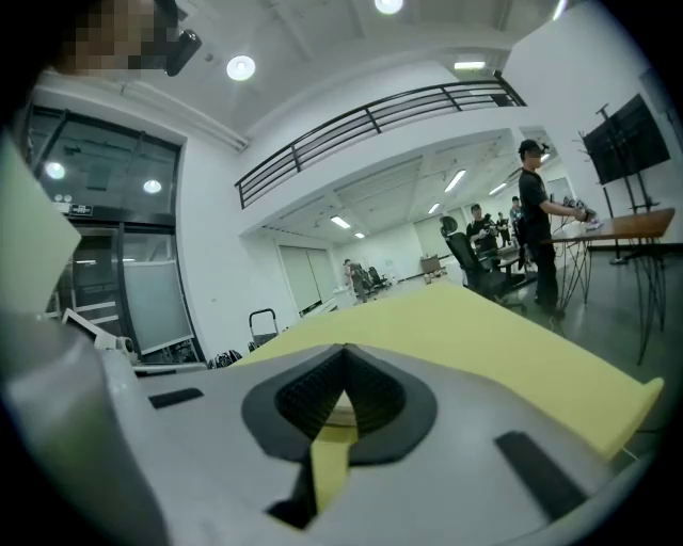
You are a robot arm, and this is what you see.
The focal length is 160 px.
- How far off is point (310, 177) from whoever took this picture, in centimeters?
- Estimated at 242.8 centimeters.
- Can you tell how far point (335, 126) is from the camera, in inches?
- 94.0 inches, roughly.
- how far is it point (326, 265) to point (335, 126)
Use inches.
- It comes to 202.5 inches.
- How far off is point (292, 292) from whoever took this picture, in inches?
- Point (292, 292) sits about 176.6 inches away.
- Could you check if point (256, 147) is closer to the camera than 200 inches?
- Yes
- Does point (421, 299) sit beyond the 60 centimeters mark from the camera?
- Yes
